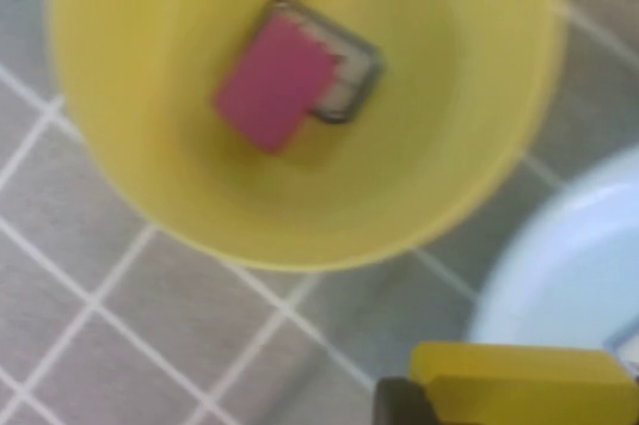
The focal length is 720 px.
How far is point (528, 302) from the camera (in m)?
0.20
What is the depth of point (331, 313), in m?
0.21
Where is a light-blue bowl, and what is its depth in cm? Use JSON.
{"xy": [567, 264], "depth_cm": 19.9}
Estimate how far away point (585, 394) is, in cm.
11.3
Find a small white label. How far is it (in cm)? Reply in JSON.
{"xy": [346, 78], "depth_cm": 20.9}
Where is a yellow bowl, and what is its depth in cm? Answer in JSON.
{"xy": [305, 179], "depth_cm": 21.2}
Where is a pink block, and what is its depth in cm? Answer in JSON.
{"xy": [275, 84], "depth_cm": 20.3}
